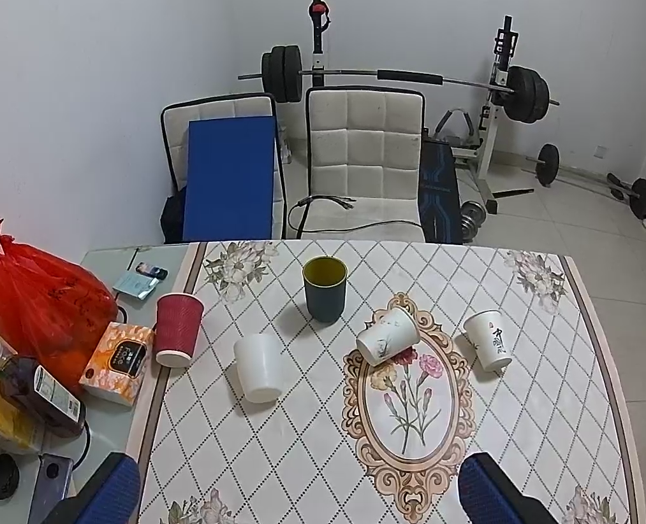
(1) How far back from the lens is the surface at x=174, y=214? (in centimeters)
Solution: 135.0 cm
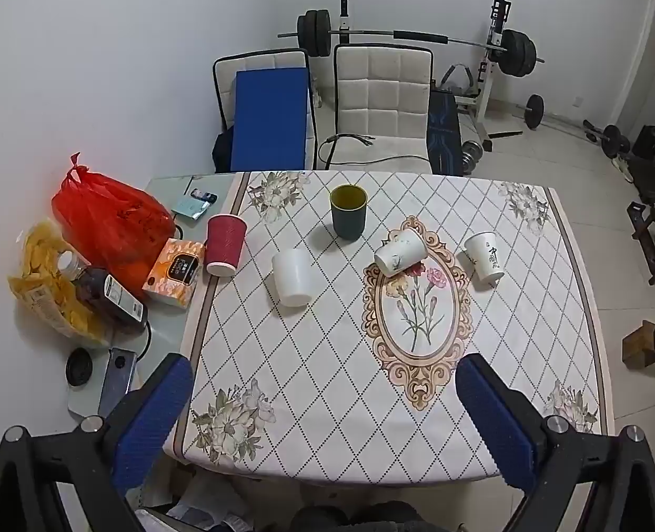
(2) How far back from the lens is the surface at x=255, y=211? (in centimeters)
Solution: 75.9 cm
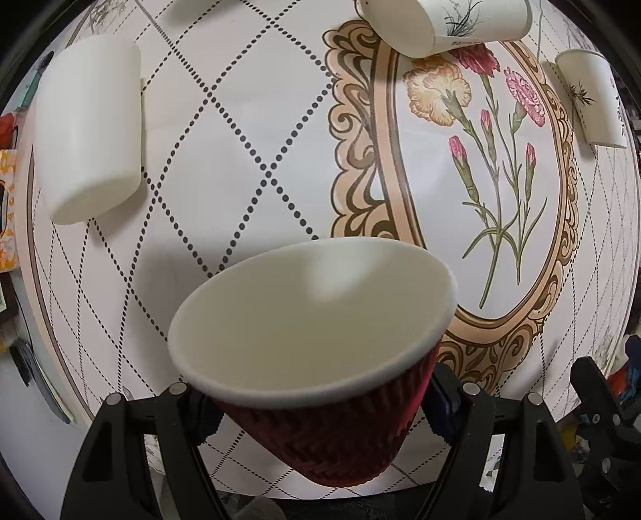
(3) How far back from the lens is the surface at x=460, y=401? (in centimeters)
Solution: 6.7 cm
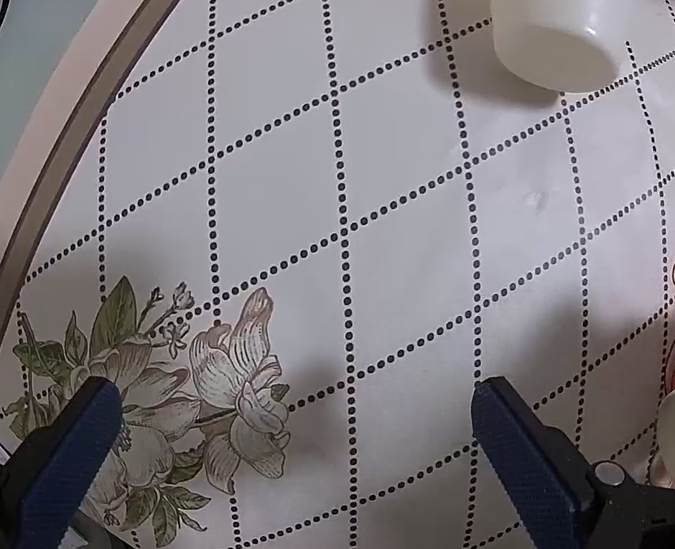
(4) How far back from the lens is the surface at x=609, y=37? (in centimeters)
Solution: 13.8 cm
